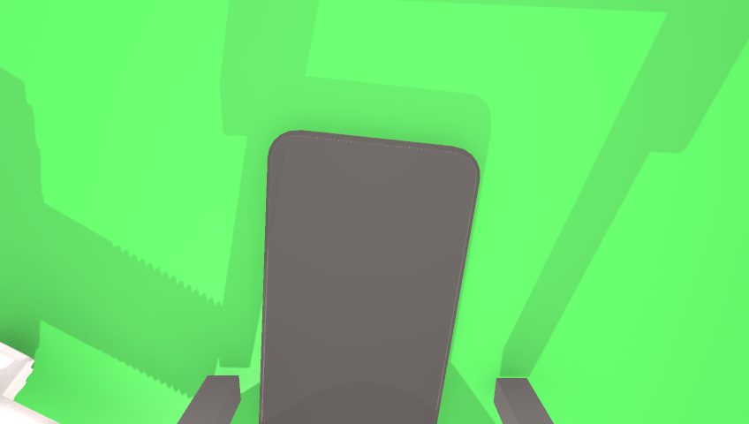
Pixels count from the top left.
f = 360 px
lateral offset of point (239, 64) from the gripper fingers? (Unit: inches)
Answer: For point (239, 64): 1.7 inches to the left.
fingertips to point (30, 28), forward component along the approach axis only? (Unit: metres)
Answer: Around 0.007 metres to go.
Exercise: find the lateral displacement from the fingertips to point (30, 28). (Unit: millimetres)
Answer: Probably 114 millimetres to the left.
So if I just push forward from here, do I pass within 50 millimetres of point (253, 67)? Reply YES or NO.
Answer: NO
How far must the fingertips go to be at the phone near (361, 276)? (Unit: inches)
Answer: Around 2.1 inches, I'd say.
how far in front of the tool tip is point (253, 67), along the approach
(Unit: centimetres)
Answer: 0.6 centimetres more.
